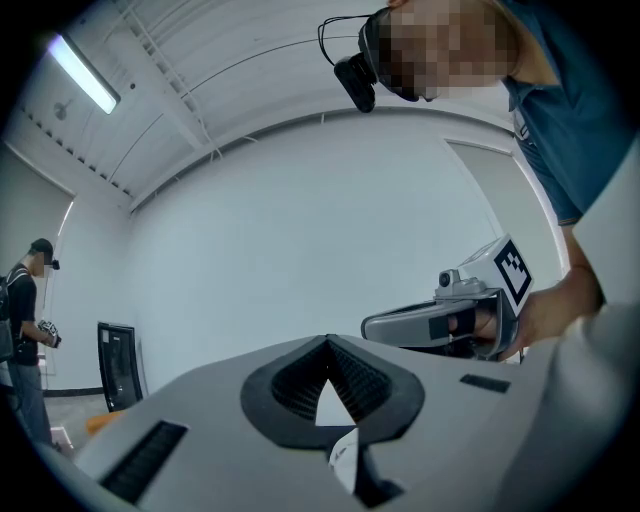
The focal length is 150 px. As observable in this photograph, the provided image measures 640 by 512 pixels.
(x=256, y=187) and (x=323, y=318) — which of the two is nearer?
(x=323, y=318)

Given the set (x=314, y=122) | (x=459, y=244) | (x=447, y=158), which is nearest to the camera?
(x=459, y=244)

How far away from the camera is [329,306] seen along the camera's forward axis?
2.028 feet

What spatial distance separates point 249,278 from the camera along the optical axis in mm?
725

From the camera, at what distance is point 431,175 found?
2.399 feet

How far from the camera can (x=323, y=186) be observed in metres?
0.82

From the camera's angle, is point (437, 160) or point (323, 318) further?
point (437, 160)

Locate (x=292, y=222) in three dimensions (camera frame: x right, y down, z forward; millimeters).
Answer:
(-155, -184, 779)

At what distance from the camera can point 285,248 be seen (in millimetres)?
739

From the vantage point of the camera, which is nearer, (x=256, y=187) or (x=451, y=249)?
(x=451, y=249)

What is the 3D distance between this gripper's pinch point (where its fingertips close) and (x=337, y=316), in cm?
53.0

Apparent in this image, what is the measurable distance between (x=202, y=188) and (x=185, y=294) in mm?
925

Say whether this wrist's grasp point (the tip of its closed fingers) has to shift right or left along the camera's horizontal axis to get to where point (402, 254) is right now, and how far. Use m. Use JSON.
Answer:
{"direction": "right", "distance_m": 0.355}

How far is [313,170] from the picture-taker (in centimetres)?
87.5

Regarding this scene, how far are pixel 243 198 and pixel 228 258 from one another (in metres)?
0.42

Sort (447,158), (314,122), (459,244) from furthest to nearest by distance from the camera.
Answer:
(314,122)
(447,158)
(459,244)

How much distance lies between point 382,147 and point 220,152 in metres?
1.49

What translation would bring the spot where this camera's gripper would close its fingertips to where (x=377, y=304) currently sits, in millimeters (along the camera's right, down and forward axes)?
(222, 143, 479)

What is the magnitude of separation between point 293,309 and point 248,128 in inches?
57.63

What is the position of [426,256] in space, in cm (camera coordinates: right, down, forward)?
(47.7, -0.3, 60.9)

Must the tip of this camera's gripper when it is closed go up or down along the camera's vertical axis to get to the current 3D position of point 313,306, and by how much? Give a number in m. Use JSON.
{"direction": "down", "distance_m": 0.159}

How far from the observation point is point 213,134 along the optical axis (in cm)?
104.7

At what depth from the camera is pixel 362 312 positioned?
588 millimetres

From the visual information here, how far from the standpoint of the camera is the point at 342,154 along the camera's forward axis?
0.88m

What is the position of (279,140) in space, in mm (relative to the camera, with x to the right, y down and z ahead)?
(-355, -981, 1058)

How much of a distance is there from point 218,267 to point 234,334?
15.51 inches

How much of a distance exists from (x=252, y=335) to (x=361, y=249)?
2.134ft
